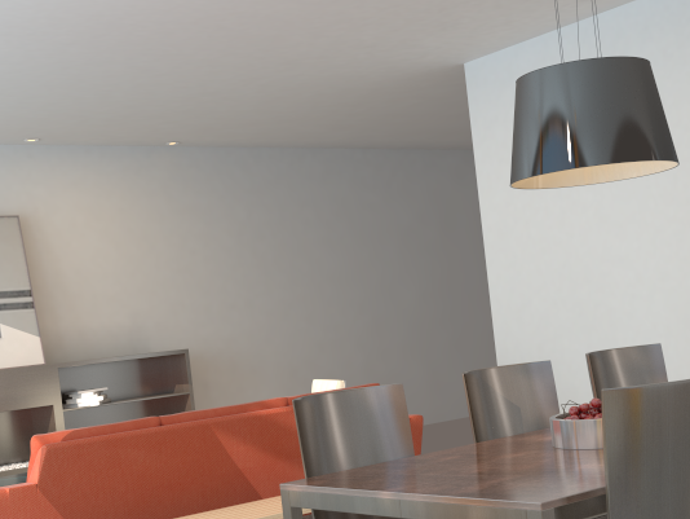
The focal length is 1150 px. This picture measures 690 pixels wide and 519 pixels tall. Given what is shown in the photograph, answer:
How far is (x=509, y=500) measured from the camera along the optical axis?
281cm

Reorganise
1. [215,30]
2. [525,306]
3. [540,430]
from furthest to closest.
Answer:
1. [525,306]
2. [215,30]
3. [540,430]

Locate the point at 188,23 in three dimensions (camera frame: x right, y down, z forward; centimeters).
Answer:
(-96, -144, 719)

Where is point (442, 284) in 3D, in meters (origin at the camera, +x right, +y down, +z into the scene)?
(1.14, 0.29, 13.28)

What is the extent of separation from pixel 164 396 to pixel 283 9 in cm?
441

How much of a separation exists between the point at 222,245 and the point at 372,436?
7.73 m

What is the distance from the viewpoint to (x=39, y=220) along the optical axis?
1056 cm

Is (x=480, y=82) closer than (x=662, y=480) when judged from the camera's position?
No

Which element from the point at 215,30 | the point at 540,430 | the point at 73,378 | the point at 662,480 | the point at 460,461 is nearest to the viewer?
the point at 662,480

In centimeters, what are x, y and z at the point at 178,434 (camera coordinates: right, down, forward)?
(-83, 87, 574)

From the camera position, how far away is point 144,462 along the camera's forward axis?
18.5ft

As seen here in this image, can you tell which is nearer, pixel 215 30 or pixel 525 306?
pixel 215 30

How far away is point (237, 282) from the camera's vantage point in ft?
38.3

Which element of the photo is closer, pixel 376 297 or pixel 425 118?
pixel 425 118

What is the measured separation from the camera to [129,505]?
5.61 m

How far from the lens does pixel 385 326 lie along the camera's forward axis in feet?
41.8

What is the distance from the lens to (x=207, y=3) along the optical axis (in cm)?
680

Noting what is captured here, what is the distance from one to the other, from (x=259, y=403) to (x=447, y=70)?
13.4 ft

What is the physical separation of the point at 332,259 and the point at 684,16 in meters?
5.76

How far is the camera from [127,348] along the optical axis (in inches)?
429

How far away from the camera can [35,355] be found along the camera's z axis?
10009 millimetres

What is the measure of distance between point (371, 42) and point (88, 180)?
12.7 ft

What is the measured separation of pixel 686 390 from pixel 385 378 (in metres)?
9.96
